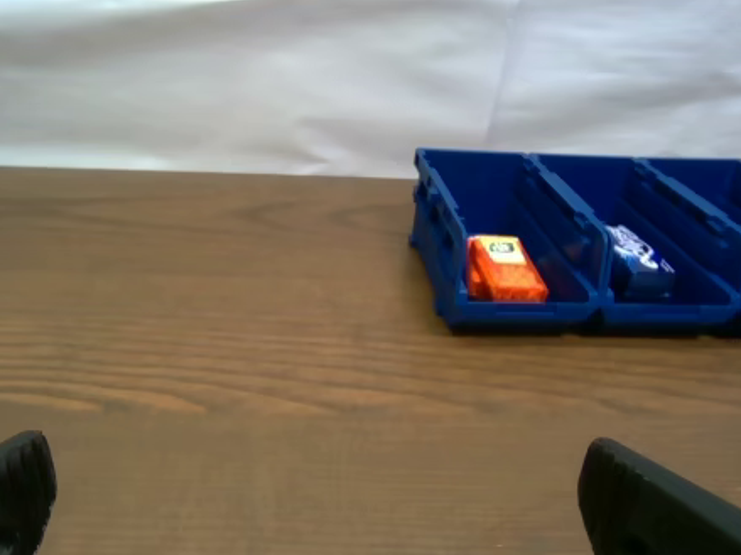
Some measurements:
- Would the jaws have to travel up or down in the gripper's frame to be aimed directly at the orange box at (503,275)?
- down
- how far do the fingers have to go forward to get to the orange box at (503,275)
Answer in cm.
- 27.0 cm
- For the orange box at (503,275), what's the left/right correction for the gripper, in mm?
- 118 mm to the right
